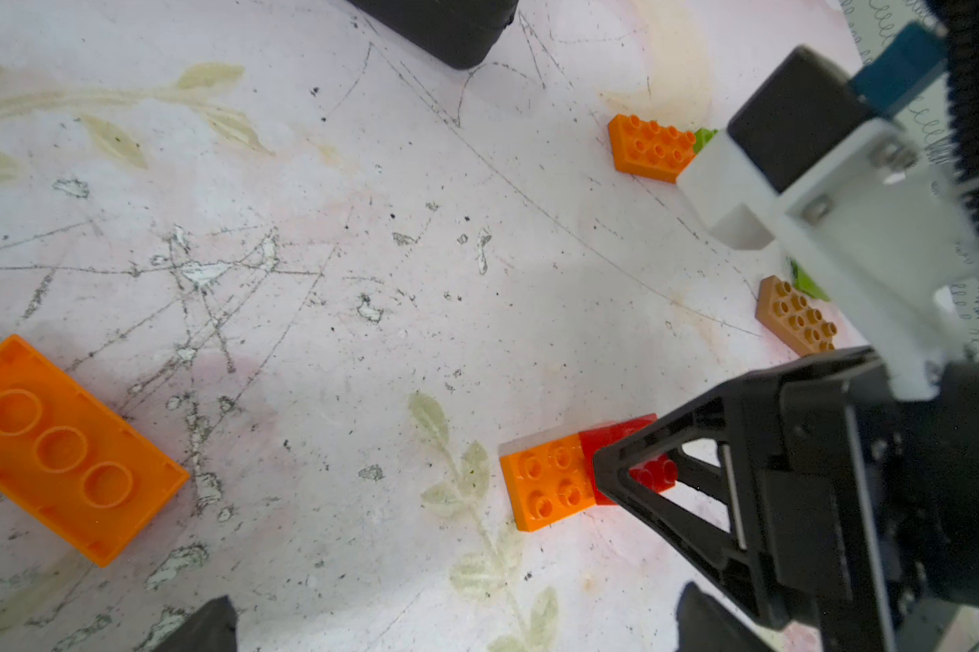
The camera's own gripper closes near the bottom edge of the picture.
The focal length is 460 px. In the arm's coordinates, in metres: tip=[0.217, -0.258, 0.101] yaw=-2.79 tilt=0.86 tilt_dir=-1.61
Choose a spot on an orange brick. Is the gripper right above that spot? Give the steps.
Orange brick: at (13, 420)
Where the gripper would land: (363, 578)
Error right in the image ≈ -0.108 m
Error up in the image ≈ 0.046 m
Image right, in the arm's axes = (cos(yaw), sin(yaw)) = (cos(-2.79), sin(-2.79)) = (-0.939, -0.344)
Image up, in the arm's axes = (-sin(yaw), cos(yaw)) = (0.344, -0.939)
Move = error right × image right + error up × image up = -0.108 × (-0.939, -0.344) + 0.046 × (0.344, -0.939) = (0.117, -0.006) m
Goal = tip + move = (0.217, -0.258) + (0.117, -0.006) = (0.334, -0.264) m
Length of the move = √(0.117² + (-0.006)²) = 0.117 m
Lined up (within 0.02 m)? 0.117 ≥ 0.02, so no
